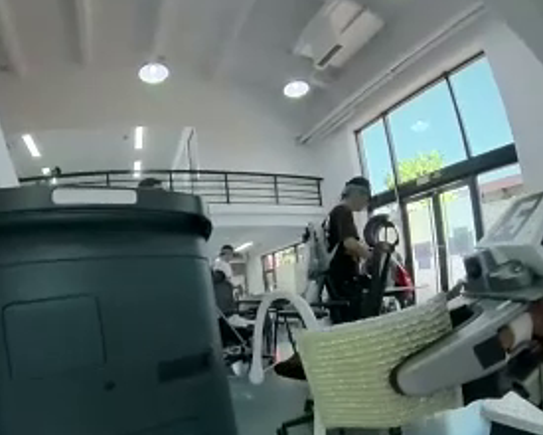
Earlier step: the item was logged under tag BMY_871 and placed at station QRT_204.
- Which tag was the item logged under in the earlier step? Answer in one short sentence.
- The item was logged under tag BMY_871.
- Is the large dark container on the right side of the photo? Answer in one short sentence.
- No, it is on the left side.
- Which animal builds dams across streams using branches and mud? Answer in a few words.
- The beaver.
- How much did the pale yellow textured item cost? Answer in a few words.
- Can't tell from the photo.
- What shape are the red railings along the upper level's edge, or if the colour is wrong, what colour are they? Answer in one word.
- Black
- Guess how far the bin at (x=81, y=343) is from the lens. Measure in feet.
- 1.2 feet
